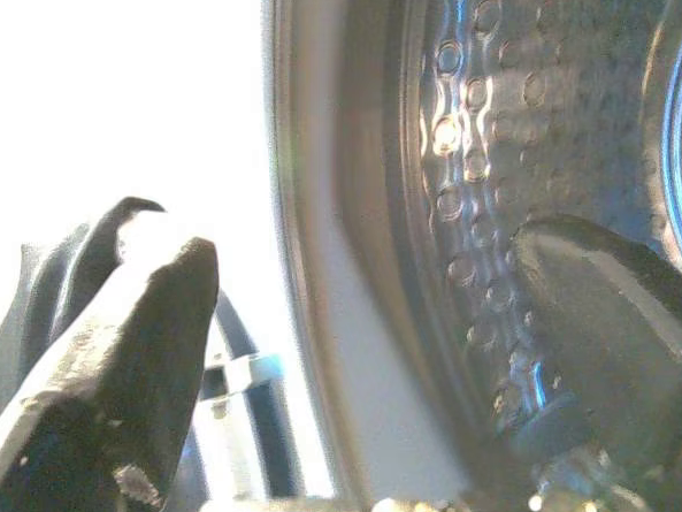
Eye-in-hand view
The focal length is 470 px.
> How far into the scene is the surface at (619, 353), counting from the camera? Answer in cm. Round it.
Around 7 centimetres
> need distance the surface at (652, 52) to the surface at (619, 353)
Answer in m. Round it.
Around 0.49 metres
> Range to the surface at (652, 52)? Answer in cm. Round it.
Around 43 centimetres
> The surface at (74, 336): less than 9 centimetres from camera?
Yes
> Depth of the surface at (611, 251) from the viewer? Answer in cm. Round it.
Around 7 centimetres
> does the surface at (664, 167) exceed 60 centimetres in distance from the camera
No
